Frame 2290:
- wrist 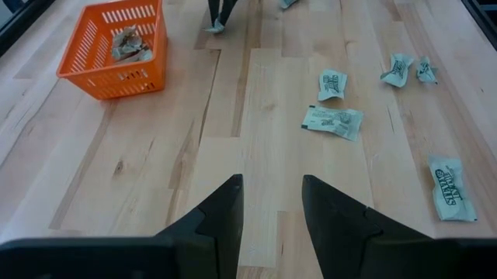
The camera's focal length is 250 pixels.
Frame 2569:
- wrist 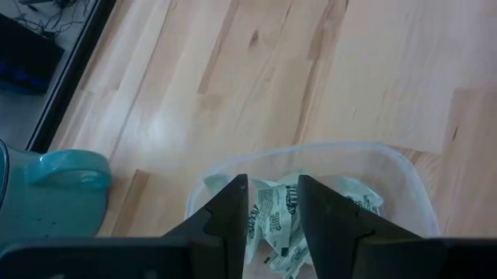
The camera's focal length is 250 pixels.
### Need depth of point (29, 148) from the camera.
About 13.4 inches.

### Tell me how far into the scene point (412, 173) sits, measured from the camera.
About 6.6 inches.

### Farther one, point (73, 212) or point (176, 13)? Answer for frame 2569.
Point (176, 13).

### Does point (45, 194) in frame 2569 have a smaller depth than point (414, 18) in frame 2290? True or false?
True.

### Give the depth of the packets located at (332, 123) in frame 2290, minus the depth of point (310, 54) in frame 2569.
1.8 inches.

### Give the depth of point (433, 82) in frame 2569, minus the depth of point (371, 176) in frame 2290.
-2.5 inches.

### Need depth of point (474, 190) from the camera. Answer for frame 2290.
About 8.9 inches.

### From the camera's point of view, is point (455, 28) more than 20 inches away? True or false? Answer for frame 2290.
False.

